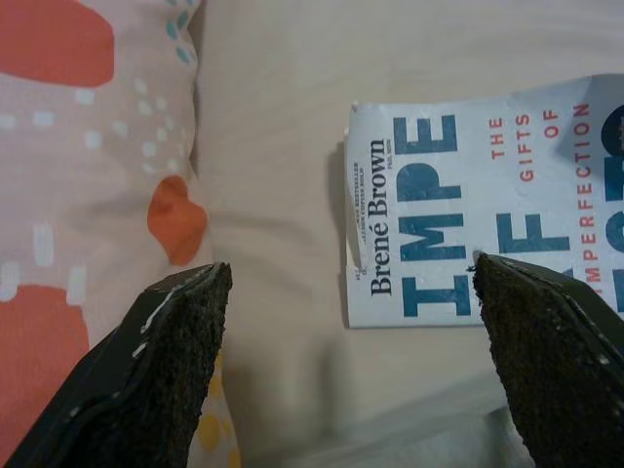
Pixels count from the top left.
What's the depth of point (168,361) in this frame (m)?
Maybe 0.070m.
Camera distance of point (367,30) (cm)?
Estimated at 31.9cm.
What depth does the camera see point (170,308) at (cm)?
I'd estimate 7.3cm.
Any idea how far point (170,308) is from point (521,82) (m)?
That's roughly 0.295m.
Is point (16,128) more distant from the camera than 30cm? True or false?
False
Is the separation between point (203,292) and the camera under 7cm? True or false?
False
